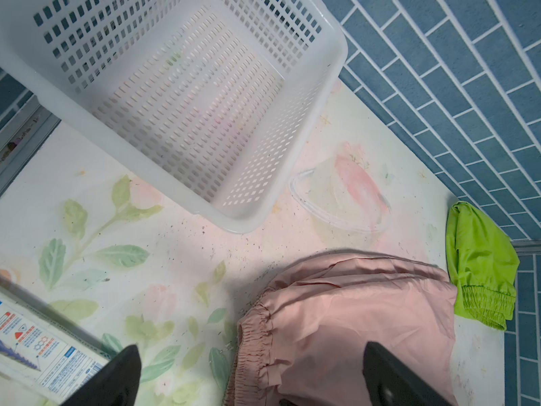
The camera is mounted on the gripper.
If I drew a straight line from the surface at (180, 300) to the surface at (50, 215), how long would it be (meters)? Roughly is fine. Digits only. 0.17
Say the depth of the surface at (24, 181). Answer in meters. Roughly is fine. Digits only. 0.22
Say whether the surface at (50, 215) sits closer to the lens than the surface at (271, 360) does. Yep
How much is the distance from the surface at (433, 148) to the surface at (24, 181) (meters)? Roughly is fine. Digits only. 0.80
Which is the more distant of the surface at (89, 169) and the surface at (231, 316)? surface at (231, 316)
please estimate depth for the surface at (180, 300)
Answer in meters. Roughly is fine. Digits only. 0.27
